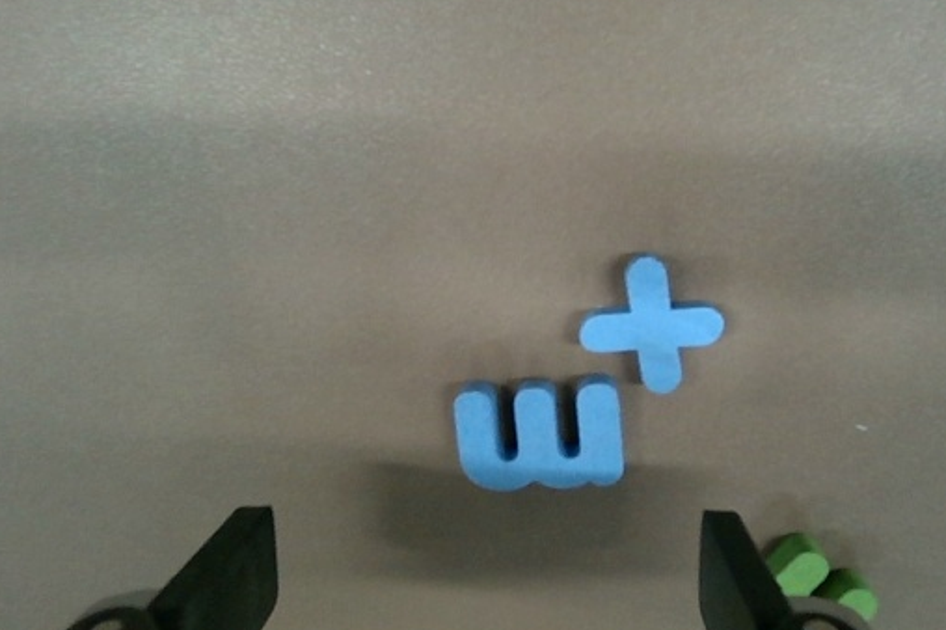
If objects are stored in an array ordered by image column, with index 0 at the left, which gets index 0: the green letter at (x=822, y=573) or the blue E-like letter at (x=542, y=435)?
The blue E-like letter

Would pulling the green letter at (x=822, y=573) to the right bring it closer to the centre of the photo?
No

